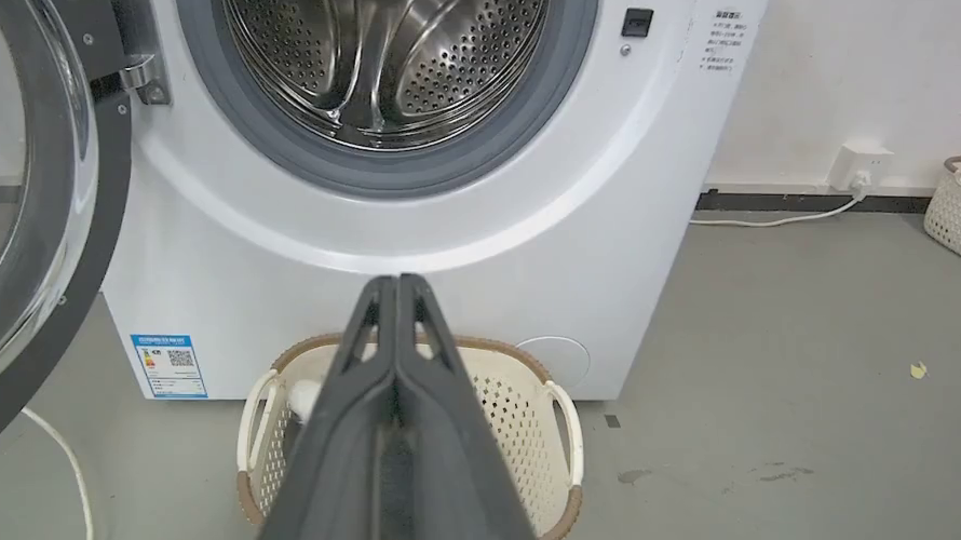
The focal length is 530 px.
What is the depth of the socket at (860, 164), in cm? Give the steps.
Physical size: about 11.9 cm
Endpoints: (848, 191), (872, 139)
Apparent size = sqrt((872 - 848)^2 + (191 - 139)^2) = 57 px
Depth = focal length * physical size / apparent size = 530 * 11.9 / 57 = 110.6 cm
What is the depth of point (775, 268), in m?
0.975
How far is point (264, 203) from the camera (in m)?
0.520
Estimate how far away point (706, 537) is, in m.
0.564
